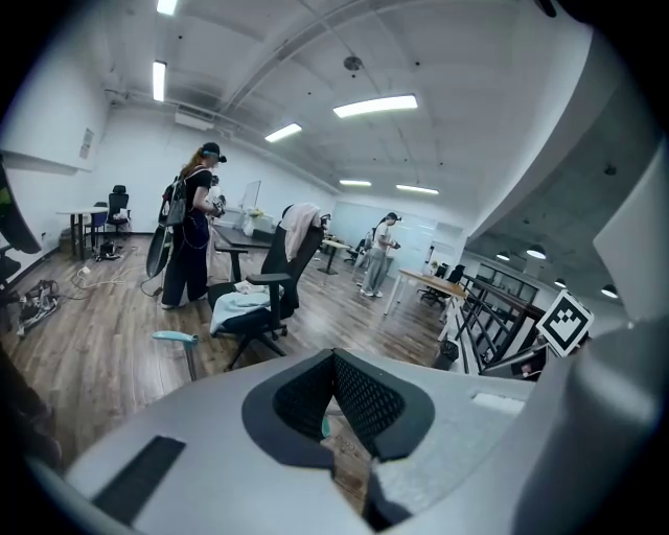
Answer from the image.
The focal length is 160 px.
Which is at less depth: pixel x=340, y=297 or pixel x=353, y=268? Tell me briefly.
The closer one is pixel x=340, y=297.
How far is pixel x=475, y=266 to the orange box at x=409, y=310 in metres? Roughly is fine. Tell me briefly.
I can't find the orange box in this picture.
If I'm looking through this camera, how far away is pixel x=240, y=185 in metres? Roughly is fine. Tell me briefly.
That's 3.9 m.
